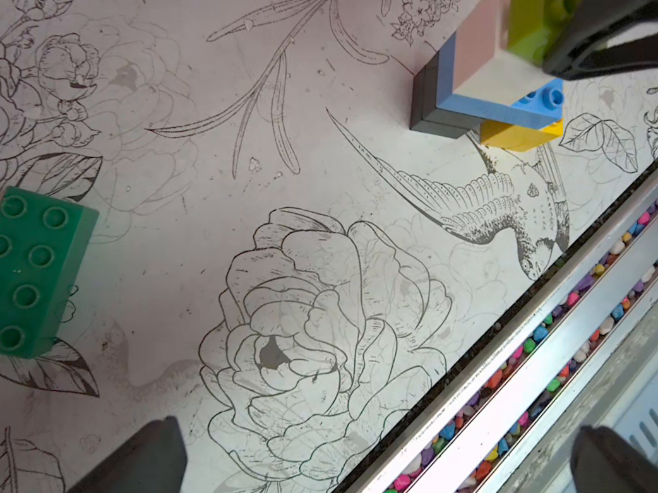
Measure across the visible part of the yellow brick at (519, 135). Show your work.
Actual span ≈ 4.5 cm
Edge pixels: (480, 135), (561, 136)
Span in pixels = √((561 - 480)² + (136 - 135)²) = 81 px
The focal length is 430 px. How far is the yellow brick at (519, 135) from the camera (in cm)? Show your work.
Depth = focal length · actual span / span in pixels = 430 · 4.5 / 81 = 23.9 cm
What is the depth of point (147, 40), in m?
0.222
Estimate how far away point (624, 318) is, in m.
0.283
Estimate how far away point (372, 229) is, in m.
0.244
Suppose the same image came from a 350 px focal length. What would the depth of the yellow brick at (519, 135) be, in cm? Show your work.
Depth = focal length · actual span / span in pixels = 350 · 4.5 / 81 = 19.4 cm
